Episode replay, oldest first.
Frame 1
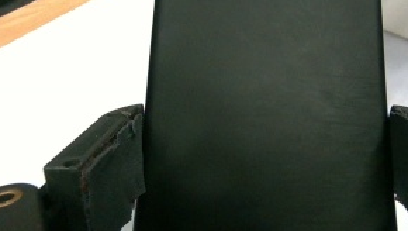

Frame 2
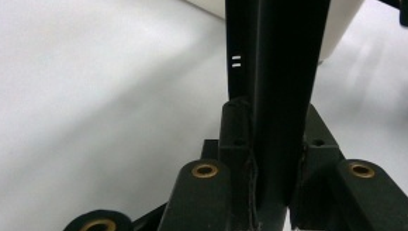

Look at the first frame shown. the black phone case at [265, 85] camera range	86 millimeters.
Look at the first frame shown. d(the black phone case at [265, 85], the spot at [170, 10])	35 millimeters.
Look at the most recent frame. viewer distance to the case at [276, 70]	58 millimeters.
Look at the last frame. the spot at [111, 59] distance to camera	271 millimeters.
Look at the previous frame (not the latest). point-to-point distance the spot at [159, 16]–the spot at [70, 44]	274 millimeters.
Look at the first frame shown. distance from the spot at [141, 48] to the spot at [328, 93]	257 millimeters.
